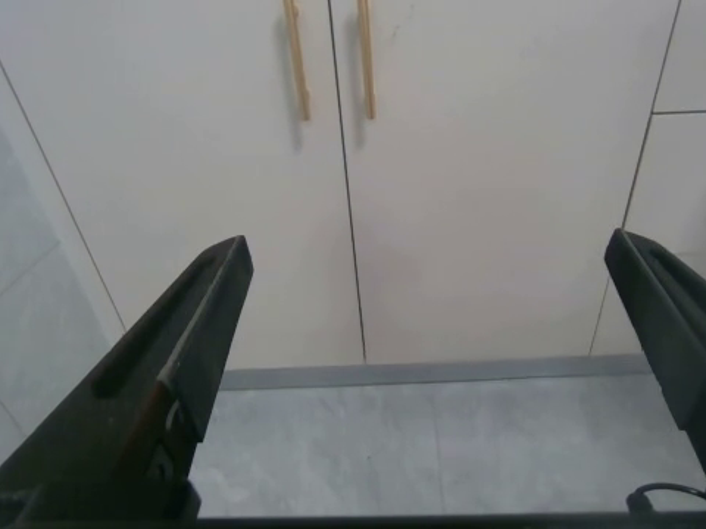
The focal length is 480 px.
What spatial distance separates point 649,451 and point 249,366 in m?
0.746

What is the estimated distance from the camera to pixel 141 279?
78.9cm

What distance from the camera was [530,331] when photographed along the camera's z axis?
825mm

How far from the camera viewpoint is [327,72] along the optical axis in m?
0.587

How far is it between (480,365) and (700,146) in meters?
0.549

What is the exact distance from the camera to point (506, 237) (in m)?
0.712

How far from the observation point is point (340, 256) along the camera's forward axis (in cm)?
74.8

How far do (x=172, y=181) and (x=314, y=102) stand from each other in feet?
0.754

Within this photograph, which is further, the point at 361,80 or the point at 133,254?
the point at 133,254

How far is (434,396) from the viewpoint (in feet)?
3.163

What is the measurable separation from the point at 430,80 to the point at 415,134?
0.071 meters

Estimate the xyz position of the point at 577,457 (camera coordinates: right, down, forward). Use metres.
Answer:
(0.407, 0.351, 0.826)

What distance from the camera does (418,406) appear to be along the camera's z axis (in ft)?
3.129

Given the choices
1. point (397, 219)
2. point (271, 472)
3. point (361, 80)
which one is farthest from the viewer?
point (271, 472)

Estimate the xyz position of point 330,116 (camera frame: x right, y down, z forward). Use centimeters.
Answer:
(-2.7, -18.8, 61.9)

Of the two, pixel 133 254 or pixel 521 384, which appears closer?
pixel 133 254

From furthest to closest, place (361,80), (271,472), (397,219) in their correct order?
(271,472) → (397,219) → (361,80)

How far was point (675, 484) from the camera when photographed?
2.507ft

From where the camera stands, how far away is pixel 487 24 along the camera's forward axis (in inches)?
21.41

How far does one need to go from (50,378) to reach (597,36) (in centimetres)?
86.3

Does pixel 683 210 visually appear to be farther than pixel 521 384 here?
No

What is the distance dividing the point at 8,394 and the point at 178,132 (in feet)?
1.314

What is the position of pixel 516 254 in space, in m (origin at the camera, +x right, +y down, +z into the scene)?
(0.258, -0.015, 0.731)
